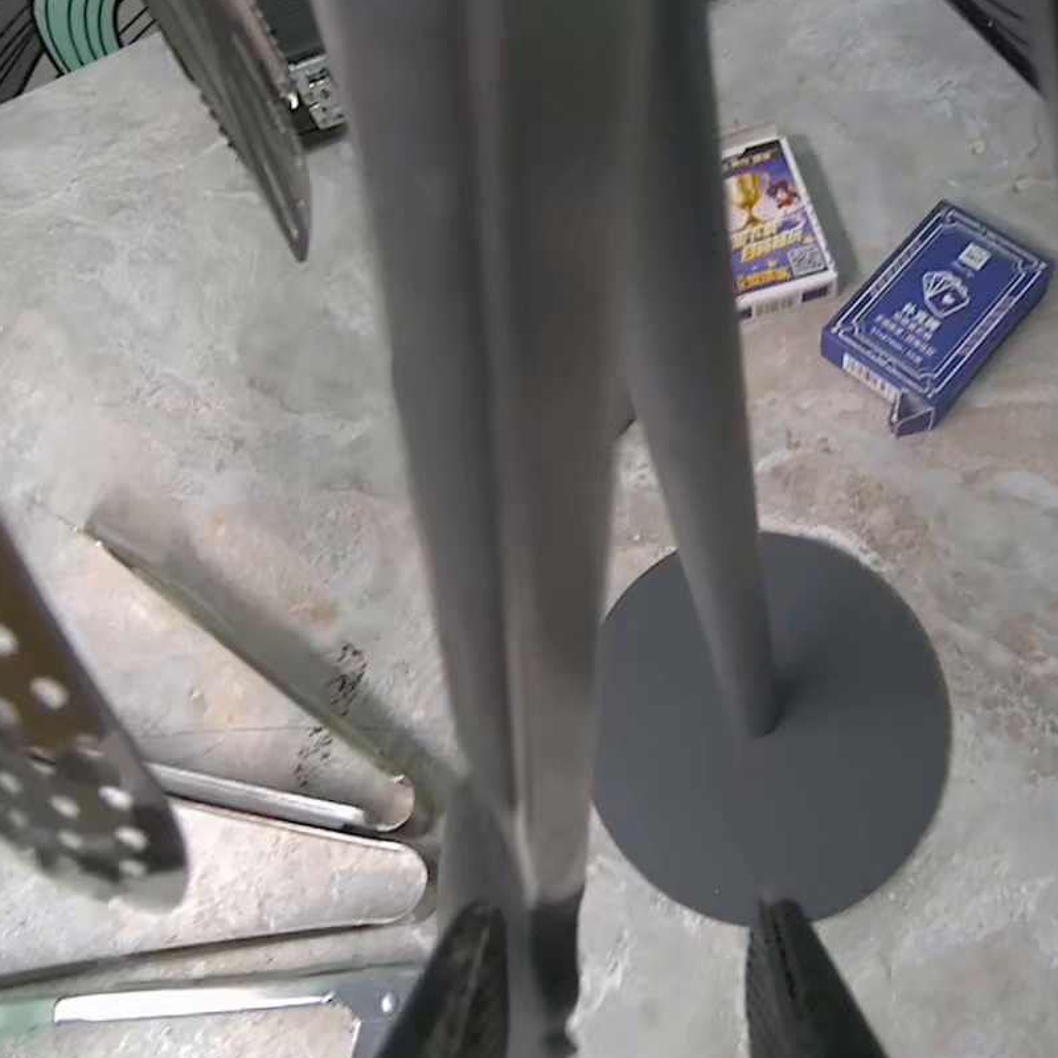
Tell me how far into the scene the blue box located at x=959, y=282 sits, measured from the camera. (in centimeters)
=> 41.3 cm
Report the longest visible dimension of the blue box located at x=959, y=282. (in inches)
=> 3.8 in
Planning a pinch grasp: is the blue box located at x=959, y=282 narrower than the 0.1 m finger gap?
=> yes
